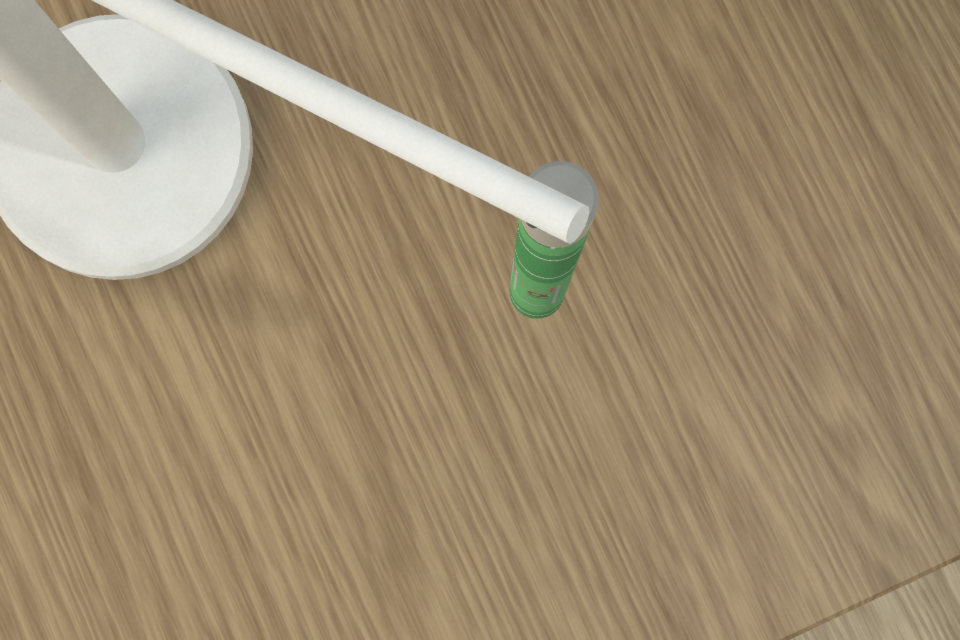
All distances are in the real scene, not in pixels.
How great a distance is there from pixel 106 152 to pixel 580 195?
329mm

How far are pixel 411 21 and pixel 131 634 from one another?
26.4 cm

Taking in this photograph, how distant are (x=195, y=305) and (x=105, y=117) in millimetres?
93

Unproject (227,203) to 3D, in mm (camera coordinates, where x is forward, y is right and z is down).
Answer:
(598, -98, -45)

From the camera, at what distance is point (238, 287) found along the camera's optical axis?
0.607 metres

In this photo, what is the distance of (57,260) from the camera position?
23.46 inches

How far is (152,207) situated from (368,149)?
8.7 cm

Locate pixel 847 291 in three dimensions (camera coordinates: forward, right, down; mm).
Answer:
(607, 144, -11)

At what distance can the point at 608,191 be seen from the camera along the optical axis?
61.2cm

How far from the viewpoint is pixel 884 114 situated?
61.6 centimetres

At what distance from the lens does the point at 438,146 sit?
27.4 centimetres

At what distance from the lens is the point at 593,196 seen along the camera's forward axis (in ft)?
0.928

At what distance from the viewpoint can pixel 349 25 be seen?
621 millimetres

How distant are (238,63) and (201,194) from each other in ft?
1.025

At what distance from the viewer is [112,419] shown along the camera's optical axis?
0.600 metres

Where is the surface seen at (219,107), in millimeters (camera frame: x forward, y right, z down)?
(602, -101, -83)

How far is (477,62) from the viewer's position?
619 millimetres

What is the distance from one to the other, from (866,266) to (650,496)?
12.4 centimetres
